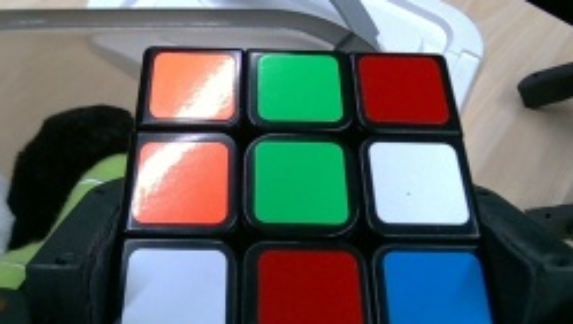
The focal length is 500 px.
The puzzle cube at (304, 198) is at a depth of 85 mm.
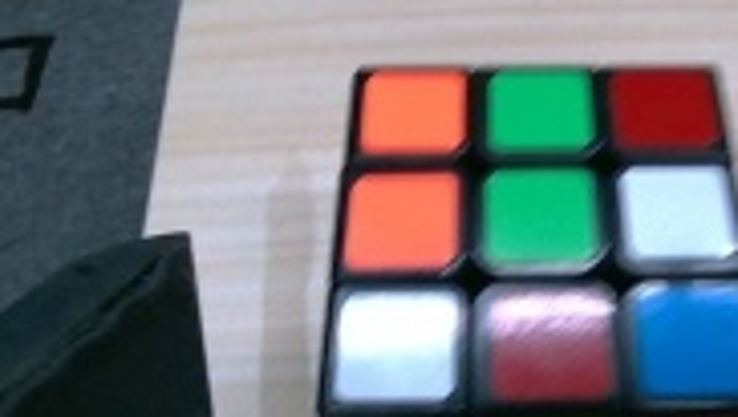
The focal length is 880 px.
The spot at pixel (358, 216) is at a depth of 123 mm.
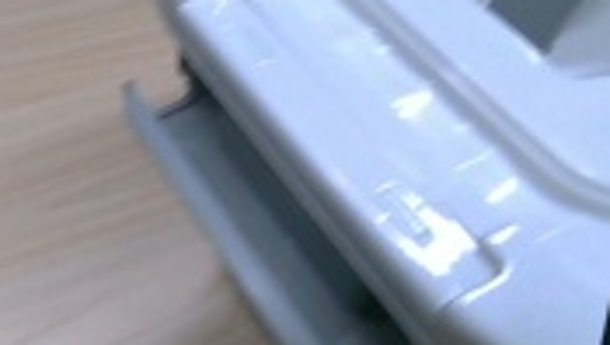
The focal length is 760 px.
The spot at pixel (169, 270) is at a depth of 283 mm.
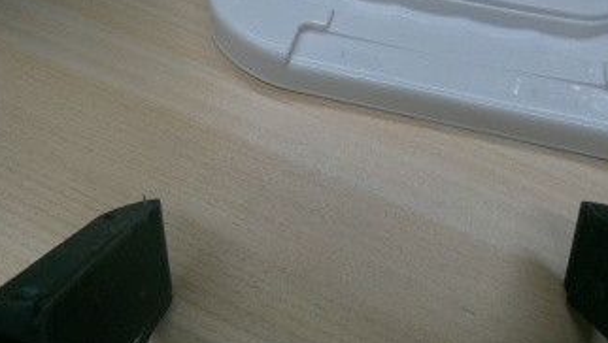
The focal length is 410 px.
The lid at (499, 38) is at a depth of 122 mm.
